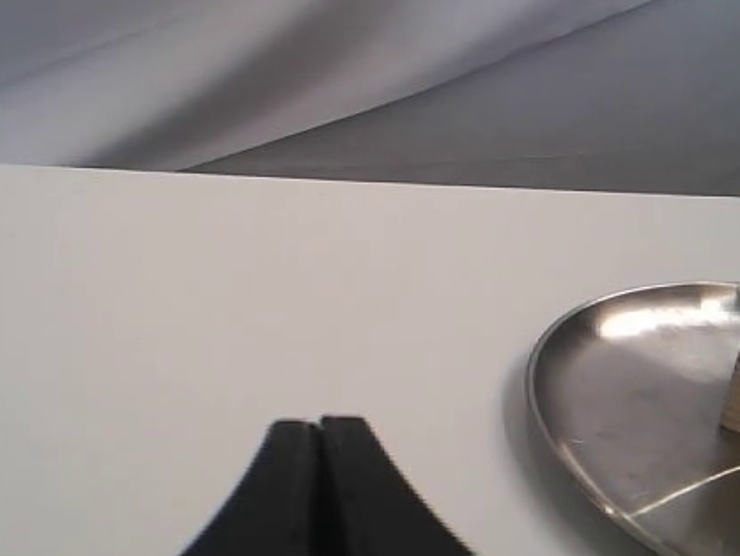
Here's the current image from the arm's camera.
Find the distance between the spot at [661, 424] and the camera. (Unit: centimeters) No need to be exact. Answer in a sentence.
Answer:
Along the camera's viewing axis, the spot at [661, 424] is 44 centimeters out.
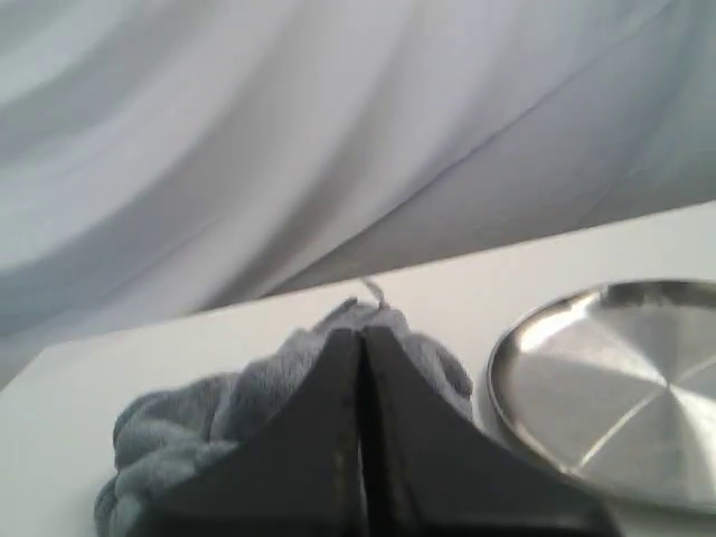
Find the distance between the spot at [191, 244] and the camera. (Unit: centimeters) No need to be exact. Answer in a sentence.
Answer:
Along the camera's viewing axis, the spot at [191, 244] is 118 centimeters out.
